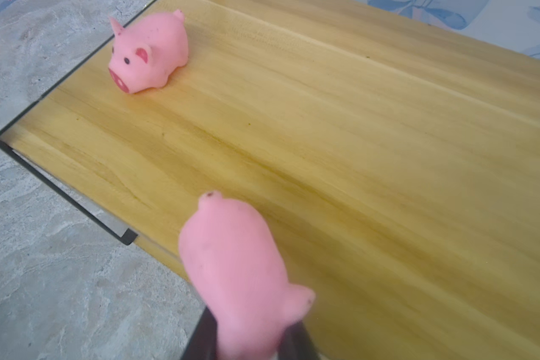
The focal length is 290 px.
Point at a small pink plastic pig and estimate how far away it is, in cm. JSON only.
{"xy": [151, 48], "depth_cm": 14.5}
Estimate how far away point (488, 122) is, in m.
0.151
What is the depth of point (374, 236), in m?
0.121
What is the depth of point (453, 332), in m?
0.103
